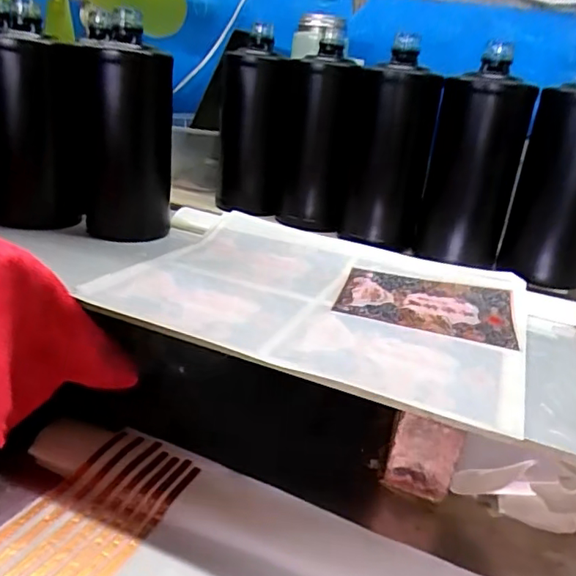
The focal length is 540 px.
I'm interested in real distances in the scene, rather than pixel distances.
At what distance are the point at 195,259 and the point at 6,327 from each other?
0.16m

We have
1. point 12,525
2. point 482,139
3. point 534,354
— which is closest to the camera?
point 12,525

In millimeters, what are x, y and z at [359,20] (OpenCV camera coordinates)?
(82, -309, 628)

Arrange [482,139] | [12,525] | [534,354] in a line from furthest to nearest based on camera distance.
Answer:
[482,139] → [534,354] → [12,525]

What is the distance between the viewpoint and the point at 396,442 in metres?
0.41

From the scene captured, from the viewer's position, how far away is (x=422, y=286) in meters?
0.47

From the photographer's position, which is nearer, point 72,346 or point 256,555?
point 256,555

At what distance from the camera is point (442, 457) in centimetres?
41.3

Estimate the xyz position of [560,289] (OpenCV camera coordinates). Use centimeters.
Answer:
(24.4, 0.2, 48.9)

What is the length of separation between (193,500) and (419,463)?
0.560 feet

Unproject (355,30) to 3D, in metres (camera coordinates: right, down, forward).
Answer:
(0.078, -0.300, 0.634)

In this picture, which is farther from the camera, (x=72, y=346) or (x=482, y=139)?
(x=482, y=139)

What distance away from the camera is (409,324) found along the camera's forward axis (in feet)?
1.32

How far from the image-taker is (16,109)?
1.670 ft

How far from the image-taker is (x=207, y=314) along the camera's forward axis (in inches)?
14.94

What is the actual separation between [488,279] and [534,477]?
0.17m

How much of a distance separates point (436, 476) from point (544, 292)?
0.626ft

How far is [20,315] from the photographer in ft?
1.25

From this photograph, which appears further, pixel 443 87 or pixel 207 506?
pixel 443 87

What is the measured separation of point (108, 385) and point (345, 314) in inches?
7.24

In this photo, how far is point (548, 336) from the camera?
42.2 cm

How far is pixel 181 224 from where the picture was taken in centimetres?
57.2

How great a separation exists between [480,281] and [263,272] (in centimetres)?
19.3
